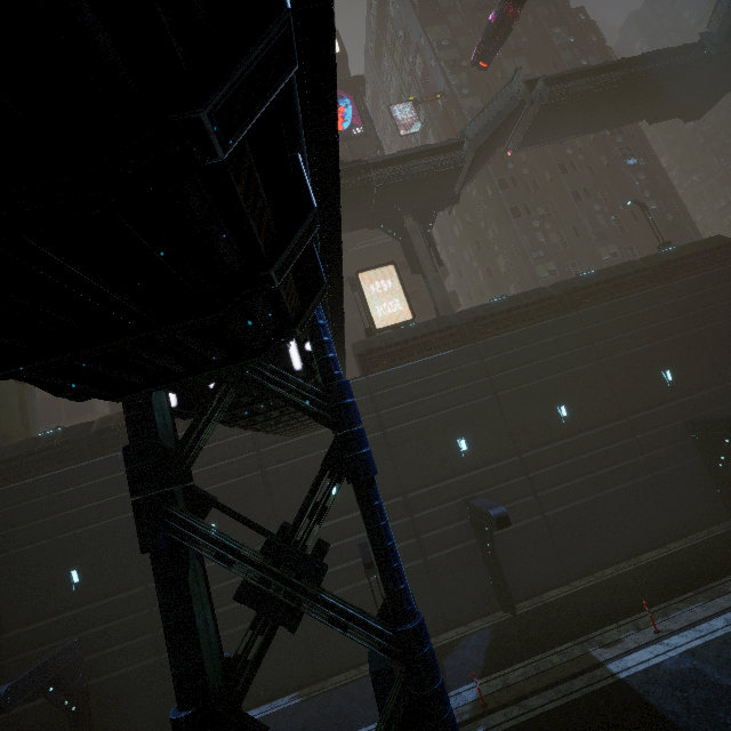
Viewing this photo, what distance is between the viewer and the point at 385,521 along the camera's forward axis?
4.58 meters

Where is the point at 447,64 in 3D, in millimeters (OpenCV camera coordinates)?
(7869, -29000, 35219)

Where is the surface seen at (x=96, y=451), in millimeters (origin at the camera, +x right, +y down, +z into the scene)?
(-12856, 4122, 17469)

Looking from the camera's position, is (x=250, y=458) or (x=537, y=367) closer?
(x=250, y=458)

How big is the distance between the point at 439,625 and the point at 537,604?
14.3 ft

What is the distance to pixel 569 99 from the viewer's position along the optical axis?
24.6 metres

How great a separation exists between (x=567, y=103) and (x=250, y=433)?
2950 centimetres

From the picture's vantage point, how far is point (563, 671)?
11.8 m

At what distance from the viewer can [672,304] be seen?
65.5ft

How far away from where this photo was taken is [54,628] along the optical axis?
15.4m

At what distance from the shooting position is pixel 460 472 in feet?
58.1

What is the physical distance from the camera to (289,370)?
6.02 m

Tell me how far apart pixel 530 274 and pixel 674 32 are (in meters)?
61.8

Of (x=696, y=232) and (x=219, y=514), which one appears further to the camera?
(x=696, y=232)

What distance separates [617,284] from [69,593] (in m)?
31.2

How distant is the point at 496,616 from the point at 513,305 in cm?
1505

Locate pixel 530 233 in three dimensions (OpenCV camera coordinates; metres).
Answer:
(14.37, -11.48, 31.81)

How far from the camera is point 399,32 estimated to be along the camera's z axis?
4112 cm

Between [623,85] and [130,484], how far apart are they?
3562 centimetres

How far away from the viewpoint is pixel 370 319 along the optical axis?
20.6 m
